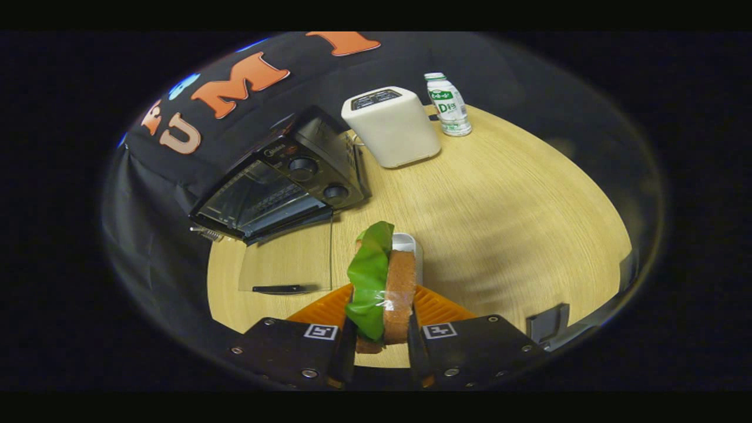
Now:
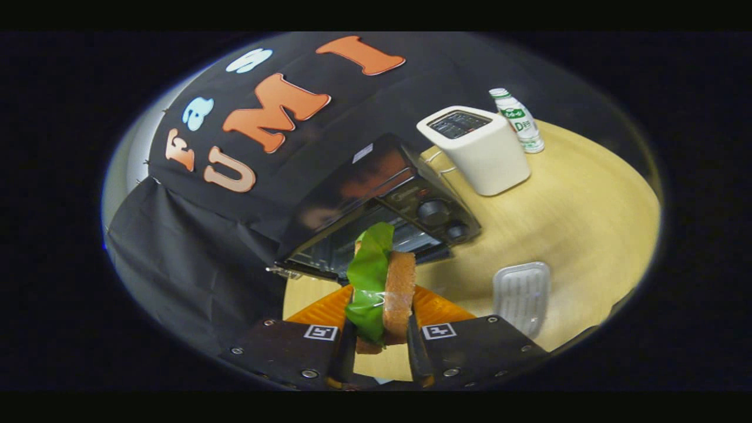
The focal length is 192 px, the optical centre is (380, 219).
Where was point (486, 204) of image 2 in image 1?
[385, 175]
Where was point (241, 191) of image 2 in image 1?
[185, 153]
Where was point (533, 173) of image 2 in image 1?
[442, 152]
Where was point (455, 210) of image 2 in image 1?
[325, 169]
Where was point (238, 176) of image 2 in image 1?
[187, 139]
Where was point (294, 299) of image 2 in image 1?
[216, 264]
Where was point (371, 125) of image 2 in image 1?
[311, 96]
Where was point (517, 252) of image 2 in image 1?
[400, 225]
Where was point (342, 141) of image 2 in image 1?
[281, 109]
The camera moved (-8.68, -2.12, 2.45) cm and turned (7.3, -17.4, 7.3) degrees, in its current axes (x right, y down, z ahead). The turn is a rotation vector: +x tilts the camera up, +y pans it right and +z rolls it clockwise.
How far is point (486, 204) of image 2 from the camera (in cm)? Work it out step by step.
Match in image 1: (385, 175)
Lens distortion: too large to triangulate
Depth: about 29.9 cm
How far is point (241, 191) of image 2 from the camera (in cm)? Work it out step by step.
Match in image 1: (185, 153)
Lens distortion: too large to triangulate
Depth: about 73.2 cm
